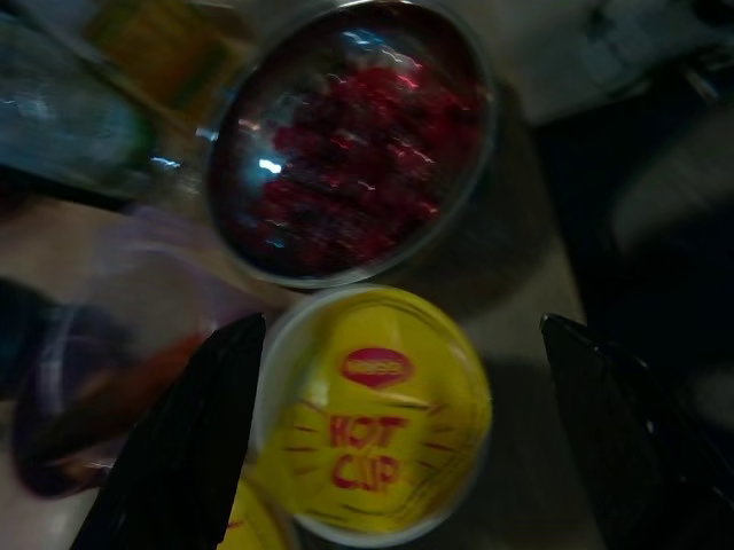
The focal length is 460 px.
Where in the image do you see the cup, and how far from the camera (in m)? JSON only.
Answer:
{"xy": [379, 425], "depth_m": 0.185}

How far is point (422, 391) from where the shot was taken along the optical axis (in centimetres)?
18.2

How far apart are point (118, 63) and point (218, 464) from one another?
307 mm

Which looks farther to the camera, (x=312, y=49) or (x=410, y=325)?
(x=312, y=49)

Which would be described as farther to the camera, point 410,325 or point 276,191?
point 276,191

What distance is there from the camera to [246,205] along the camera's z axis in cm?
27.5

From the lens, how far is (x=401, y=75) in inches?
10.35

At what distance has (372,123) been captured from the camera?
265mm

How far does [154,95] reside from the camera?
0.32m

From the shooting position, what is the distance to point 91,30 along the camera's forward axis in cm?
27.5

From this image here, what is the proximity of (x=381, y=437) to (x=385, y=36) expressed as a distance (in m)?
0.21

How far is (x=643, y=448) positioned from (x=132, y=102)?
1.170 ft

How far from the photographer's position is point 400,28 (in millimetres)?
249

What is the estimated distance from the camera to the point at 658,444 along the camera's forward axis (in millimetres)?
67

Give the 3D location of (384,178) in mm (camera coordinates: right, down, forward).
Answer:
(10, -53, 253)

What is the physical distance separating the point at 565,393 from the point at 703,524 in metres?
0.04

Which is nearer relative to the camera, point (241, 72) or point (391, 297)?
point (391, 297)

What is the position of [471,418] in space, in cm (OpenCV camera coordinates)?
(4.0, 5.5, 17.2)
